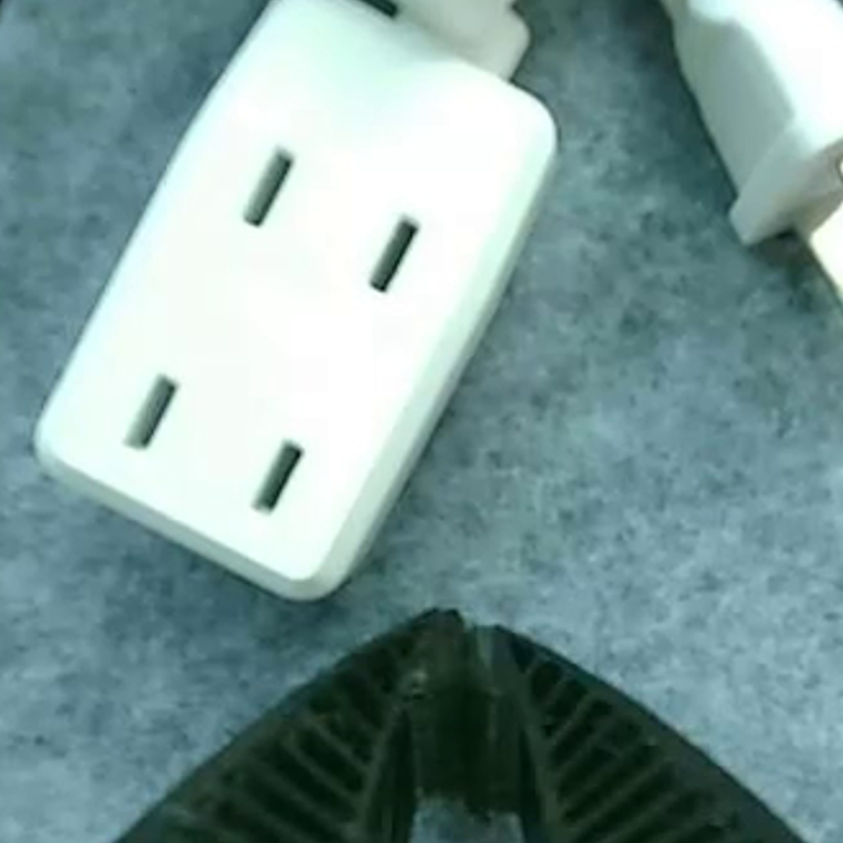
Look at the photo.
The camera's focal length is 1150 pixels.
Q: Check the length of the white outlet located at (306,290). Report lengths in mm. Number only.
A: 50
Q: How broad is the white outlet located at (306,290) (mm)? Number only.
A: 31
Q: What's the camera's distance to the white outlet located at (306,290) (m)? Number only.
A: 0.102
